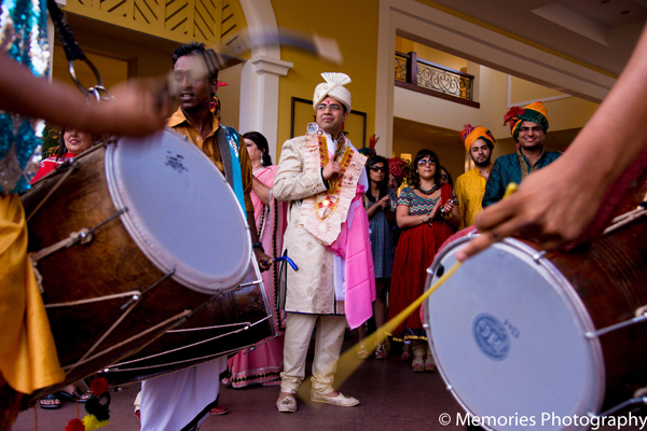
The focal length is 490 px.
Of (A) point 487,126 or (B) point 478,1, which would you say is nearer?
(B) point 478,1

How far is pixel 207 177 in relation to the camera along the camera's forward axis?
1.47m

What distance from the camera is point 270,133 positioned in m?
4.97

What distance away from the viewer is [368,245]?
3.18m

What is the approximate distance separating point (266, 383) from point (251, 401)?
38cm

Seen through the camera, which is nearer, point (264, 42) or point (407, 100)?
point (264, 42)

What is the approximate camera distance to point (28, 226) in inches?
43.2

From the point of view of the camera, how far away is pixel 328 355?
304cm

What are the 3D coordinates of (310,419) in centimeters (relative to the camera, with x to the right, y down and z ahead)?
(-8, 115, 274)

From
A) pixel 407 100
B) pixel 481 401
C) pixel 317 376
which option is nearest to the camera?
pixel 481 401

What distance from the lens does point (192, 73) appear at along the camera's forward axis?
227 centimetres

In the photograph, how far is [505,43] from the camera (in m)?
7.33

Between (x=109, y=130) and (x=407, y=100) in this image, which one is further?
(x=407, y=100)

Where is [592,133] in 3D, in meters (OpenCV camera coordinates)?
(0.42, -0.13, 0.76)

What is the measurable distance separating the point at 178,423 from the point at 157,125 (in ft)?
4.64

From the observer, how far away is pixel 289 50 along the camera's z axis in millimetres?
5043

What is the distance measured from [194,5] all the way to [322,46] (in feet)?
13.3

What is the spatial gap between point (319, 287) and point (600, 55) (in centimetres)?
856

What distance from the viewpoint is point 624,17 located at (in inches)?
327

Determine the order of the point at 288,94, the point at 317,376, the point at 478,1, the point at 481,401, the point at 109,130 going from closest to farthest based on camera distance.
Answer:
the point at 109,130
the point at 481,401
the point at 317,376
the point at 288,94
the point at 478,1

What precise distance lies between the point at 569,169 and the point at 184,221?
883mm

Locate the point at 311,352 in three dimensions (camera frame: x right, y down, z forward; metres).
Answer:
(-0.11, 1.27, 4.50)

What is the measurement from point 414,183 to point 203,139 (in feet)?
8.37
